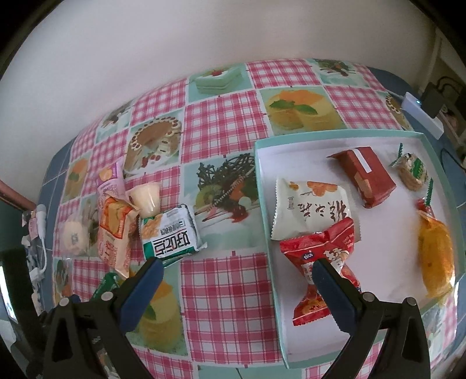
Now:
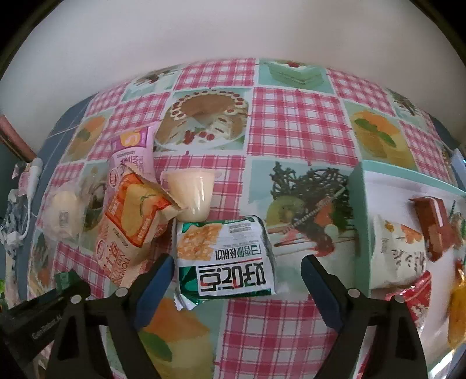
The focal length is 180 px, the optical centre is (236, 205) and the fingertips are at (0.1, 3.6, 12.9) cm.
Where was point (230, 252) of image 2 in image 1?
[168, 228]
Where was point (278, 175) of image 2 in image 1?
[202, 172]
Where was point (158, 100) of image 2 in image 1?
[121, 137]
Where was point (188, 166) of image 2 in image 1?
[146, 182]
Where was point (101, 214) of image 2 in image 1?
[98, 228]
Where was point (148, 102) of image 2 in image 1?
[114, 141]
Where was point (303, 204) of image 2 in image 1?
[220, 188]
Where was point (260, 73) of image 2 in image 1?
[190, 92]
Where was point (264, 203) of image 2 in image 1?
[193, 194]
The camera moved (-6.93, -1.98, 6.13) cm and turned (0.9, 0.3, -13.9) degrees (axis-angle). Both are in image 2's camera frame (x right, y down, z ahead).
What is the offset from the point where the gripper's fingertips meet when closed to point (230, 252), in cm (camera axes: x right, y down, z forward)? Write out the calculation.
Match in image 1: (168, 228)
Lens distortion: too large to triangulate
Estimated depth ≈ 10.8 cm
Right of the camera = (x - centre x) · depth / focal length = (230 - 236) · 10.8 / 180 = -0.4 cm
Down from the camera = (y - centre y) · depth / focal length = (252 - 205) · 10.8 / 180 = 2.8 cm
From the fingertips = (right, down, depth) - fingertips = (-0.4, 2.8, 10.8) - (0.1, 3.6, 12.9) = (-0.5, -0.8, -2.1) cm
Between the fingers? maybe
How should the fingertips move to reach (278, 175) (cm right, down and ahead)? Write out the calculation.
Match in image 1: (202, 172)
Lens distortion: small
Without the rotation = (202, 172) rotated by (-0.9, -0.3, 13.9) degrees = (210, 168)
Shift in x = 210 - 278 = -68 px
Pixels from centre = 210 - 236 = -26 px
Depth = (focal length · move right - pixels from centre · move ahead) / shift = (180 · (-6.93) - (-26) · 6.13) / (-68) = (-1247.4 - (-159.38)) / (-68) = -1088.02 / (-68) = 16.0 cm
Right of the camera = (x - centre x) · depth / focal length = (278 - 236) · 16.0 / 180 = 3.7 cm
Down from the camera = (y - centre y) · depth / focal length = (175 - 205) · 16.0 / 180 = -2.7 cm
From the fingertips = (right, down, depth) - fingertips = (3.7, -2.7, 16.0) - (0.1, 3.6, 12.9) = (3.6, -6.3, 3.1) cm
Between the fingers? no
